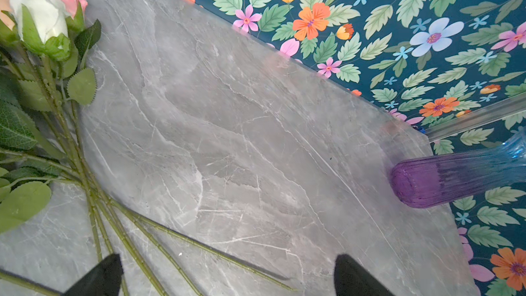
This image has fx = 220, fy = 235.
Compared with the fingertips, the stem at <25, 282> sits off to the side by 191 millimeters left.
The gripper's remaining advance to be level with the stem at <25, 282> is 62 millimeters.
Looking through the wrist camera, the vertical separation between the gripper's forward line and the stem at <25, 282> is 112 millimeters down.
